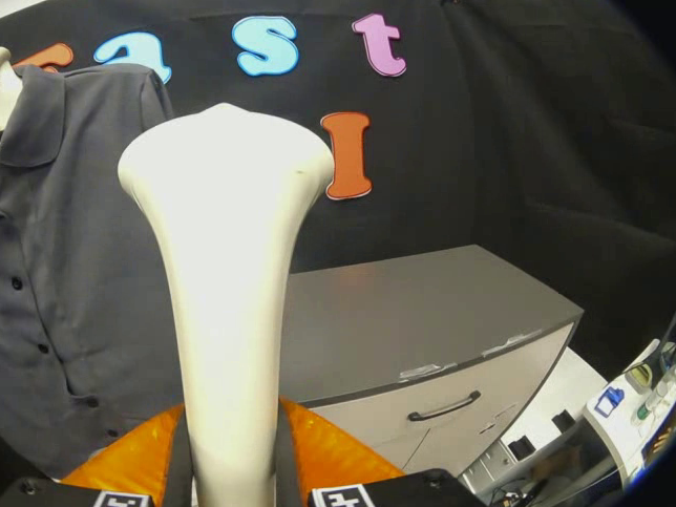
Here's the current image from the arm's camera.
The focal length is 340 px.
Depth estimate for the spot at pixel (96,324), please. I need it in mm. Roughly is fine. 337 millimeters
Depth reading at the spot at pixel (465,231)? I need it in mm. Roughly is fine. 1453 millimeters
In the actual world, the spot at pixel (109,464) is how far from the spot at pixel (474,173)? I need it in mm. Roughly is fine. 1510 millimeters
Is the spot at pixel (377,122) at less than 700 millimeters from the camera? no
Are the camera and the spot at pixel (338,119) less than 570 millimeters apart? no
